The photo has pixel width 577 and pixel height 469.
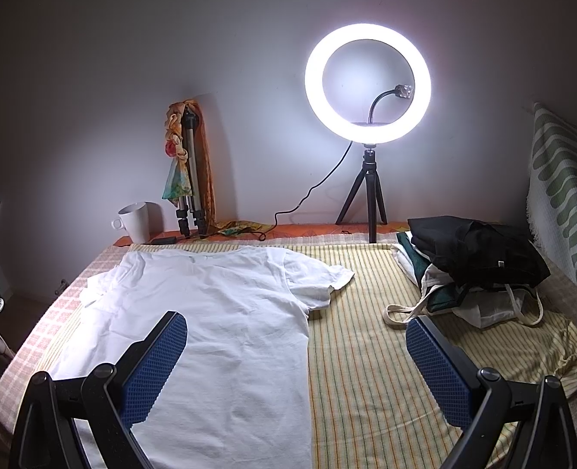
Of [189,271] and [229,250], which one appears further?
[229,250]

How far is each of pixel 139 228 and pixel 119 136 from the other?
0.263m

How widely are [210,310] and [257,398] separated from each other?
0.573 feet

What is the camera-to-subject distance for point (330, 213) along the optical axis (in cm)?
66.4

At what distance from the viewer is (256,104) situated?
54.8 centimetres

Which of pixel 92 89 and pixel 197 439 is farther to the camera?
pixel 92 89

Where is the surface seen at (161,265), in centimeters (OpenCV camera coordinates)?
(-26.6, 6.5, 50.8)

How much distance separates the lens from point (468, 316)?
1.019ft

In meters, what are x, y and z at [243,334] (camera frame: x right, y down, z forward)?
(-0.062, 0.135, 0.340)

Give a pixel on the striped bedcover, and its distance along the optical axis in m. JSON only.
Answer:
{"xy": [379, 356], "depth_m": 0.300}

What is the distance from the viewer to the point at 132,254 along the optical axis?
53.4cm

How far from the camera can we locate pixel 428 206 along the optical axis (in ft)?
2.117

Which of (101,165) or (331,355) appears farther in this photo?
(101,165)

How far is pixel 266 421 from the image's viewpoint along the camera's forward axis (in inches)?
9.03

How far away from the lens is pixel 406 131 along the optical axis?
0.487 metres

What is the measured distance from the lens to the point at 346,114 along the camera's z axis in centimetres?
52.2

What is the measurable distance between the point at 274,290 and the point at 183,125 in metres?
0.407

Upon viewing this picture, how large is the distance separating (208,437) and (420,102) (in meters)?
0.644
